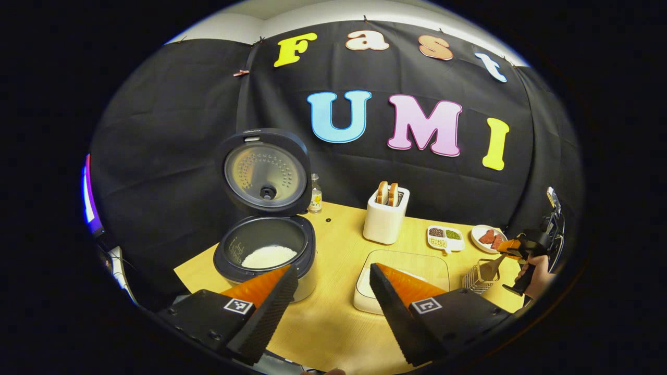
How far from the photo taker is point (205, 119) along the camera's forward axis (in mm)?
664

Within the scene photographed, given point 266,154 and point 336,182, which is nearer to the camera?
point 266,154

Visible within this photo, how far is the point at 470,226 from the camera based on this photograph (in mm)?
583

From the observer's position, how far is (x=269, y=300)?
0.08 meters

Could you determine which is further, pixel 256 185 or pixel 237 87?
pixel 237 87

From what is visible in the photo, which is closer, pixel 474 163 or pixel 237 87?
pixel 474 163

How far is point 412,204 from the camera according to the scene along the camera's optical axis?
0.73m

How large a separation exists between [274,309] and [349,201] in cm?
77.8

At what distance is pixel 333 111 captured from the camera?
0.73 metres

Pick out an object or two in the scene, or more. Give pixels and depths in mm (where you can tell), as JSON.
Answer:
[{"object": "wire chopstick holder", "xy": [479, 278]}, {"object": "small bottle", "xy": [315, 194]}, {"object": "dark rice cooker", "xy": [266, 255], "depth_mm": 392}, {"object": "white toaster", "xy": [384, 219], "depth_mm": 497}]

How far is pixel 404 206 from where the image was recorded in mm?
497

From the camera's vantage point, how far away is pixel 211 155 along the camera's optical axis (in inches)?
29.92

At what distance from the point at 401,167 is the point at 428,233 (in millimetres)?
346

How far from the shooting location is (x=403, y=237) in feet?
1.85

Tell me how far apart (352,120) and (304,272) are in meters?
0.72

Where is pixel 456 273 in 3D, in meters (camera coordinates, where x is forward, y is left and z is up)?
(0.345, -0.371, -0.288)

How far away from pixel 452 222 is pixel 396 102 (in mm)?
707

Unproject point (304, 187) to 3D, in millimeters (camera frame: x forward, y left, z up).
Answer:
(369, 68, 6)
